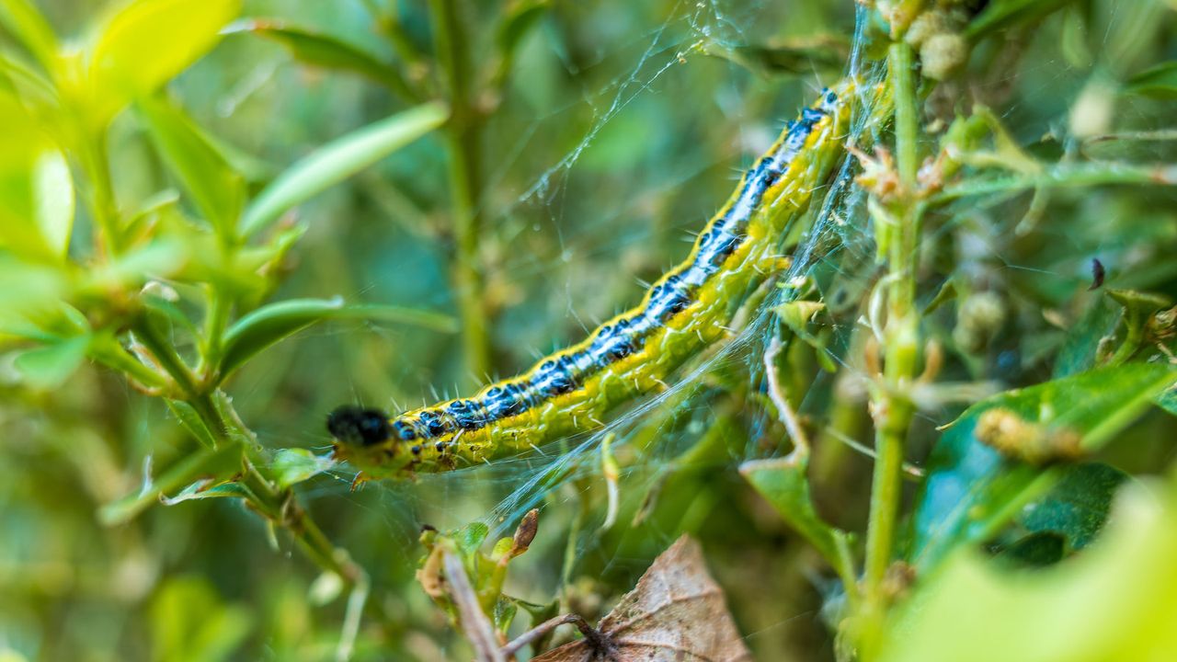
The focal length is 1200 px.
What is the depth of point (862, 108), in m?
0.082
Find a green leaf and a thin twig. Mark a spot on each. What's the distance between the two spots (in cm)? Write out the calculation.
Green leaf: at (301, 319), depth ≈ 6.7 cm
Thin twig: at (782, 398), depth ≈ 7.1 cm
Gap in the image plane ≈ 2.8 cm
Depth gap = 7.1 − 6.7 = 0.4 cm
Total distance = √(gap in the image plane² + depth gap²) = √(2.8² + 0.4²) = 2.8 cm
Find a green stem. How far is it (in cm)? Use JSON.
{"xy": [896, 348], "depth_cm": 6.2}
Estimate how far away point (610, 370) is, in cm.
9.0
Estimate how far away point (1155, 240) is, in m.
0.087
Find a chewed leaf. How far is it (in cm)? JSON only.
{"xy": [339, 162], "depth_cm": 6.7}
